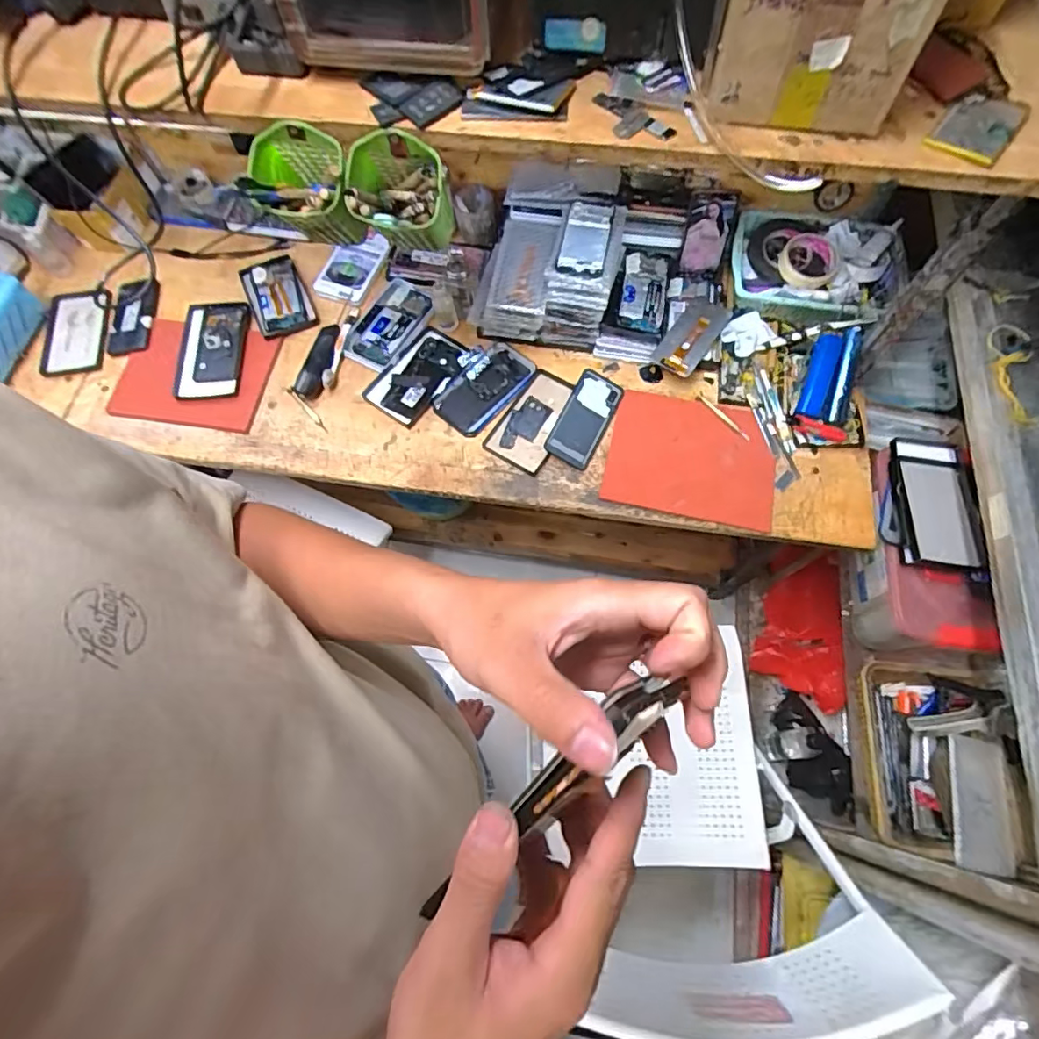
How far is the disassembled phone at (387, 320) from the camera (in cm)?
95.7
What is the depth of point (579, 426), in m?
0.888
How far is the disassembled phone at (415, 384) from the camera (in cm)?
93.1
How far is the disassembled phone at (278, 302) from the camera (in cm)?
96.0
